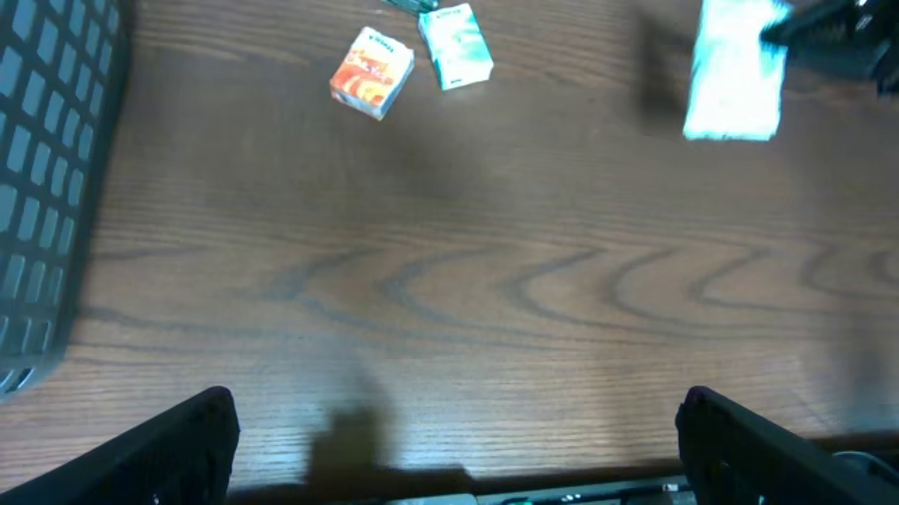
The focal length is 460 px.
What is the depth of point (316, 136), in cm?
42.3
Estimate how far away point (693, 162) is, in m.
0.49
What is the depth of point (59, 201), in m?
0.33
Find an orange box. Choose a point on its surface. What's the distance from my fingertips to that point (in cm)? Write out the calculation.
Where the fingertips would meet: pixel (447, 415), depth ≈ 9.5 cm
Orange box: pixel (375, 68), depth ≈ 41.8 cm
Ahead = object depth − fingertip depth = 41.8 − 9.5 = 32.3 cm
Right of the fingertips ≈ -6.9 cm
Down from the fingertips ≈ -20.5 cm
Distance = √(ahead² + right² + down²) = √(32.3² + (-6.9)² + (-20.5)²) = 38.9 cm
